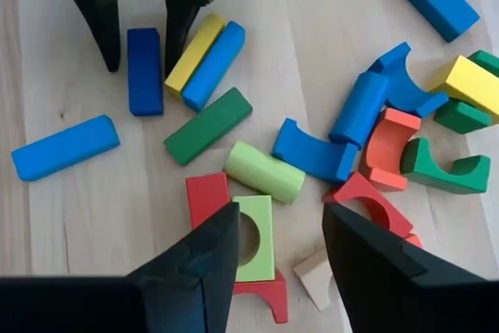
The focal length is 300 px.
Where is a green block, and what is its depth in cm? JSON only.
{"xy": [215, 120], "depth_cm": 24.0}
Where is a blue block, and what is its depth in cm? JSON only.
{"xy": [82, 141], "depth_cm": 23.1}
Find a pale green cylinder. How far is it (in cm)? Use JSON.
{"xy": [262, 172], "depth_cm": 22.5}
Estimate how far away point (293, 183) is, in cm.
22.5
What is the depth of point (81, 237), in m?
0.236
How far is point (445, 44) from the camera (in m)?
0.280
